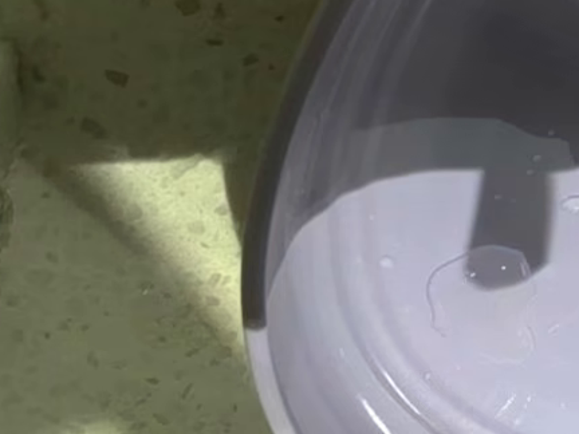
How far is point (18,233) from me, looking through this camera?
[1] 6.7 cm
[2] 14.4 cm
2
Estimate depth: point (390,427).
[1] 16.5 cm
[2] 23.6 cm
1
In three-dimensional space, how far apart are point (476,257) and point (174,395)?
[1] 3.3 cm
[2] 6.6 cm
2
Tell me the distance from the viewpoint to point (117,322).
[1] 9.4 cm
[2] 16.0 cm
2
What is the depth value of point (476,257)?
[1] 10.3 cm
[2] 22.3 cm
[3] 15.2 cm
3
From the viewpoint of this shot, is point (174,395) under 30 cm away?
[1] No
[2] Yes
2
